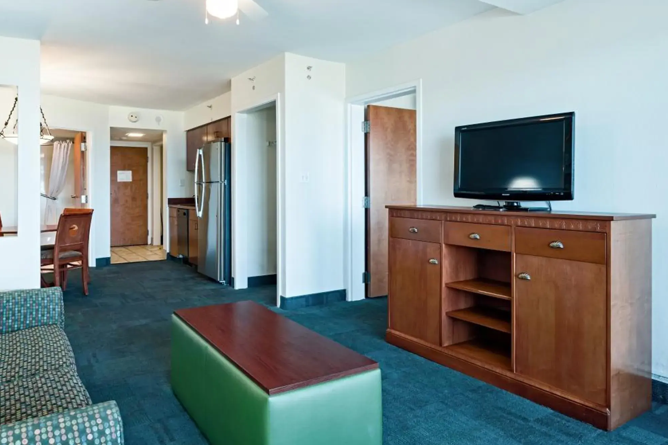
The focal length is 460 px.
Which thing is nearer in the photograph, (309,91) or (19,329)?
(19,329)

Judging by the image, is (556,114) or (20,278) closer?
(556,114)

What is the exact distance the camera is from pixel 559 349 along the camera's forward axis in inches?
101

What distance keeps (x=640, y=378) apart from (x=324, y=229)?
2.73m

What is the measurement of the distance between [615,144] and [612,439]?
1.54m

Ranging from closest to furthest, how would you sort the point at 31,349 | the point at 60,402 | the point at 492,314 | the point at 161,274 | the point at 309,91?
the point at 60,402, the point at 31,349, the point at 492,314, the point at 309,91, the point at 161,274

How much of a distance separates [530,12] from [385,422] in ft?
8.73

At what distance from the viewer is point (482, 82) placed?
11.1 feet

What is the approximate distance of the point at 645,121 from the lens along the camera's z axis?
8.73 ft

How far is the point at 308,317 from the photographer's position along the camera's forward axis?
13.6ft

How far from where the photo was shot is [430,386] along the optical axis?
2.82 metres

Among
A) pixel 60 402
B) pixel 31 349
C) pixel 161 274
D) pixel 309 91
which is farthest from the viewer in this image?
pixel 161 274

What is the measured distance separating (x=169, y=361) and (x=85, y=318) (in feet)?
4.61

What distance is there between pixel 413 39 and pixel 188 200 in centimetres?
448

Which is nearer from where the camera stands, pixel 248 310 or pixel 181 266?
pixel 248 310

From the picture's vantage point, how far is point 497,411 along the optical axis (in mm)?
2535

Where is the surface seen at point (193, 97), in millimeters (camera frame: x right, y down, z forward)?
(-1950, -1727, 6078)

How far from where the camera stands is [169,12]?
308 cm

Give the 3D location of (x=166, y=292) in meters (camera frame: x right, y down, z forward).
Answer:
(-1.86, 0.77, 4.96)

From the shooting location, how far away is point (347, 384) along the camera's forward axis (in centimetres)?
178

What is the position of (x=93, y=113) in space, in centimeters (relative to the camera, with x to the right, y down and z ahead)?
(-349, -158, 626)

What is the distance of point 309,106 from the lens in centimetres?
444

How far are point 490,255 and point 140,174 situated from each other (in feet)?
24.5
